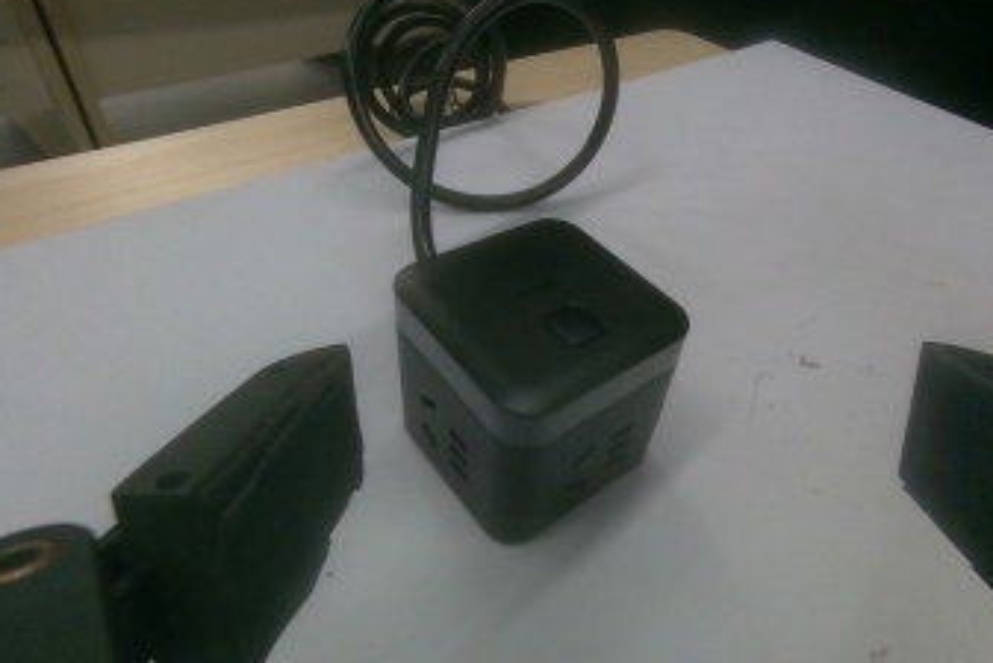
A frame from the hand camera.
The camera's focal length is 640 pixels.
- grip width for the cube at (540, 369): 7.9 centimetres.
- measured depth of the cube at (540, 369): 14.5 centimetres.
